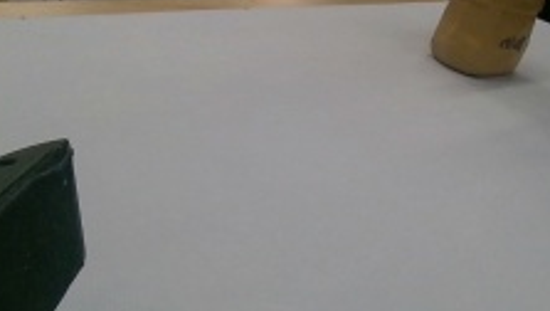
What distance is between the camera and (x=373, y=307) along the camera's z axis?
0.699 feet

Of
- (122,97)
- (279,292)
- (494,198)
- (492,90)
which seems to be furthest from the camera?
(492,90)

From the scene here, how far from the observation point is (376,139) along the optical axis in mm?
331

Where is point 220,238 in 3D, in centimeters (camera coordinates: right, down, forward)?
(-2.4, 3.6, 23.5)

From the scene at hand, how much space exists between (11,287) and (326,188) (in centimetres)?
21.4

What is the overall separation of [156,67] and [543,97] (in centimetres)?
31.3

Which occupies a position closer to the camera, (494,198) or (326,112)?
(494,198)

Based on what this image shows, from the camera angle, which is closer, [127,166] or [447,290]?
[447,290]

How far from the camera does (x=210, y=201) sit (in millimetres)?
255

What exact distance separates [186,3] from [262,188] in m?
0.35

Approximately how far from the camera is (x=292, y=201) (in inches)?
10.40

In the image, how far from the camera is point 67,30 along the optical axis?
0.40 metres

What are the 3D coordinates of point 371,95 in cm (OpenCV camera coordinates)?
(7.0, -4.4, 38.6)

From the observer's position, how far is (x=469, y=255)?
0.816 feet

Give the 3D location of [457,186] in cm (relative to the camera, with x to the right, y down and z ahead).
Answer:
(10.3, 1.7, 29.9)

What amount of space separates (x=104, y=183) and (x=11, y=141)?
5.8 centimetres

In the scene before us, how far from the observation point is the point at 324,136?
323 millimetres

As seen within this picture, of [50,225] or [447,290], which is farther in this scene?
[447,290]

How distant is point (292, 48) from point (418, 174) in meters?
0.18

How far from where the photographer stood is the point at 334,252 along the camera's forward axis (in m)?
0.24

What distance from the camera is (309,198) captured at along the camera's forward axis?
26.9cm

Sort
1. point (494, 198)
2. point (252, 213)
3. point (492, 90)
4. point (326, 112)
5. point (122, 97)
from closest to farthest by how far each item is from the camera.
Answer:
point (252, 213) < point (494, 198) < point (122, 97) < point (326, 112) < point (492, 90)

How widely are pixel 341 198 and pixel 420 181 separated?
54 mm
